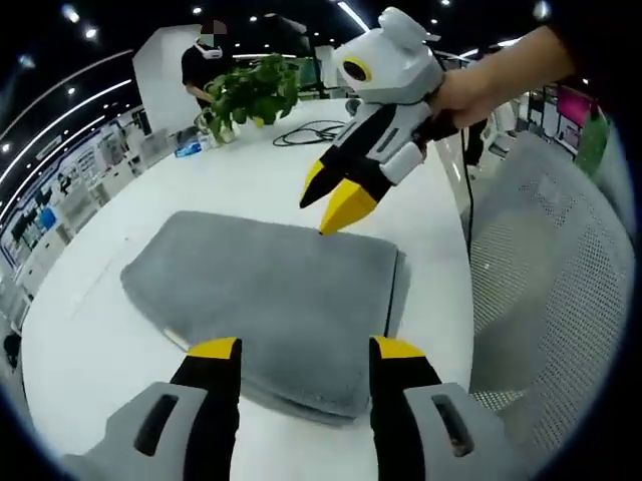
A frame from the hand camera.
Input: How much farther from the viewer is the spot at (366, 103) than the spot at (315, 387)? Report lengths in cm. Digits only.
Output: 4.7
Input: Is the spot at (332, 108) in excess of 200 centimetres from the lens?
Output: No.
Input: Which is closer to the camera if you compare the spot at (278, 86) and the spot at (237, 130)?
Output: spot at (278, 86)
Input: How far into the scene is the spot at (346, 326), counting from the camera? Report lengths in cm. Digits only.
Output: 16.6
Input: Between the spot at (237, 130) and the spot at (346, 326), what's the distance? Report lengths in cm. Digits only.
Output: 79.1
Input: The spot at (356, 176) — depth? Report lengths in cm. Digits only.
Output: 14.9
